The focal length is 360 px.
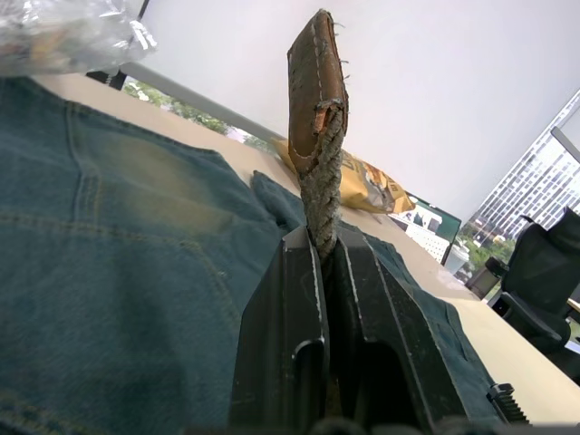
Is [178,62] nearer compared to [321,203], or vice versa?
[321,203]

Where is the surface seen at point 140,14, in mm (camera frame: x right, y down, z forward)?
(-243, -331, 577)

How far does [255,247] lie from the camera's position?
32.5 centimetres

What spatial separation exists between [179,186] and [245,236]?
0.272 ft

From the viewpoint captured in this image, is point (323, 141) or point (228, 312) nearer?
point (323, 141)

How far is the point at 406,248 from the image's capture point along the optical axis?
0.69 m

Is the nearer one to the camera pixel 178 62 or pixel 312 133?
pixel 312 133

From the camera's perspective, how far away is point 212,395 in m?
0.17

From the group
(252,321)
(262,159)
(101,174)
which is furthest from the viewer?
(262,159)

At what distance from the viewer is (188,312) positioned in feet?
0.70

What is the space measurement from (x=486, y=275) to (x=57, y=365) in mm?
1153

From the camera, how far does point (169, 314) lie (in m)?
0.20

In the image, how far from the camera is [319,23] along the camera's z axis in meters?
0.09

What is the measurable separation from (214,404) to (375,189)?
571 mm

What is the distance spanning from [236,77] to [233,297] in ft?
1.87

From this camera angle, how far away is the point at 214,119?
2.392 feet

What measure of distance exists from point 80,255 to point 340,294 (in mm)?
184

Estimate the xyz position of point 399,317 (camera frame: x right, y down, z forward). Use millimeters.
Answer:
(20, 18, 64)

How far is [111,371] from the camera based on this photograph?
0.506 ft

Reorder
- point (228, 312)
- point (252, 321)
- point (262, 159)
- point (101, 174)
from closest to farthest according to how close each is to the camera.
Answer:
point (252, 321), point (228, 312), point (101, 174), point (262, 159)

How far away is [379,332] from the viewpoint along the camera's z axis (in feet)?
0.20

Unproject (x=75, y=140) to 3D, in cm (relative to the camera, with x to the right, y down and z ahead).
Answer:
(-18.5, -6.5, 30.6)

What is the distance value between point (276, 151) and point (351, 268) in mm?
648
